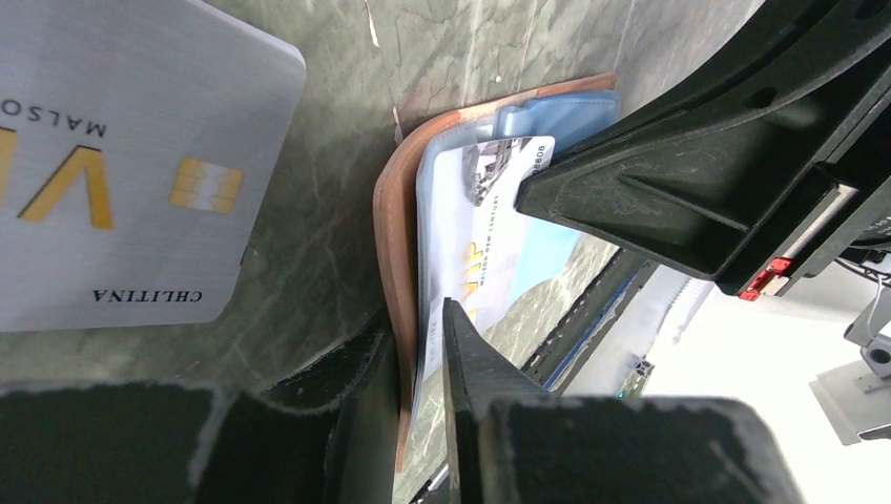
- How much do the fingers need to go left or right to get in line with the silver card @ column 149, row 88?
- 3.7 centimetres left
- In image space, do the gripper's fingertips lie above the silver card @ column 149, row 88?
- no
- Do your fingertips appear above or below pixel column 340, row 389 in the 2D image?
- above
